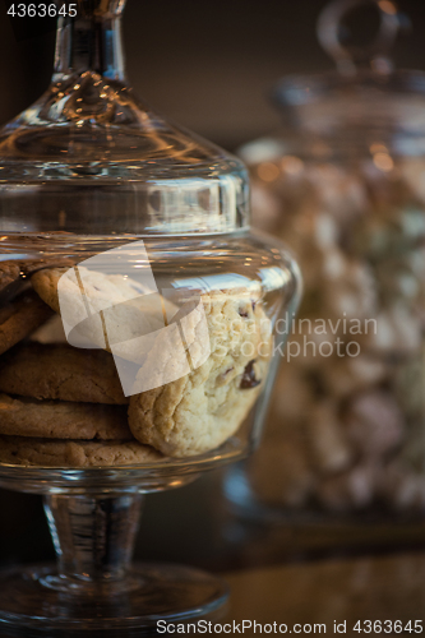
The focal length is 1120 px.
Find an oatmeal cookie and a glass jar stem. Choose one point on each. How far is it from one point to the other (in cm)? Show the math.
Oatmeal cookie: pixel (211, 382), depth ≈ 47.1 cm
Glass jar stem: pixel (93, 535), depth ≈ 51.7 cm
Gap across the image ≈ 9.2 cm
Depth gap = 51.7 - 47.1 = 4.6 cm
Distance = √(gap across the image² + depth gap²) = √(9.2² + 4.6²) = 10.3 cm
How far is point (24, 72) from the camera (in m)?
0.659
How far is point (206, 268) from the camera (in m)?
0.474
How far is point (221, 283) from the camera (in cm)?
47.2
